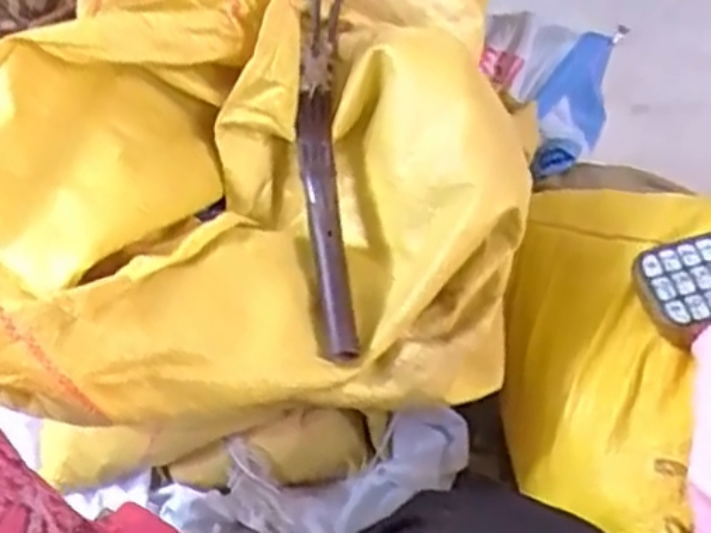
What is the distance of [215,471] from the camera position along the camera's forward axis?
0.548 meters

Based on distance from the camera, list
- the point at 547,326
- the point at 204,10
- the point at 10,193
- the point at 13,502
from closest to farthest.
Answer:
the point at 13,502, the point at 10,193, the point at 204,10, the point at 547,326

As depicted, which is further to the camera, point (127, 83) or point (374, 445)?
point (374, 445)

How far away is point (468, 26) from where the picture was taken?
569mm

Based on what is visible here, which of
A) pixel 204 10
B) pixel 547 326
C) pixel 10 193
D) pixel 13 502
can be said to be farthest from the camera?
pixel 547 326

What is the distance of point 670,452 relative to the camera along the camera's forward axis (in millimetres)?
428

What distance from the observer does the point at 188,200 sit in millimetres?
480

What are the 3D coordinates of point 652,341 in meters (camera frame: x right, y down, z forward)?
(0.157, 0.040, 0.464)

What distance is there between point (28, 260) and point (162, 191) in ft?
0.286

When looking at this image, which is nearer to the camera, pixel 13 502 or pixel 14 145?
pixel 13 502

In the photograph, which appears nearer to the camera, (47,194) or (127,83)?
(47,194)

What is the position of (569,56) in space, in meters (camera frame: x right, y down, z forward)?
(0.209, -0.204, 0.846)

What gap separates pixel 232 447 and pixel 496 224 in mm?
223

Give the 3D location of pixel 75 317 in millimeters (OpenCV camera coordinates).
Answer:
(-124, 22, 372)

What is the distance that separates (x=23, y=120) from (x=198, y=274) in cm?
12.7

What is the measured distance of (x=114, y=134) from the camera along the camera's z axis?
457 millimetres

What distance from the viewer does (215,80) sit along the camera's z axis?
0.503 m

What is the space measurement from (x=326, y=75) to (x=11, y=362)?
0.246m

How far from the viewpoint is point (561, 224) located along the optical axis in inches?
21.92

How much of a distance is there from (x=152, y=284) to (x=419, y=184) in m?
0.156

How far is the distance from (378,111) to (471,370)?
0.153m

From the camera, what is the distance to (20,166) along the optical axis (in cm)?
42.5

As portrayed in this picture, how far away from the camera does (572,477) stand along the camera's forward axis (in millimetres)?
461
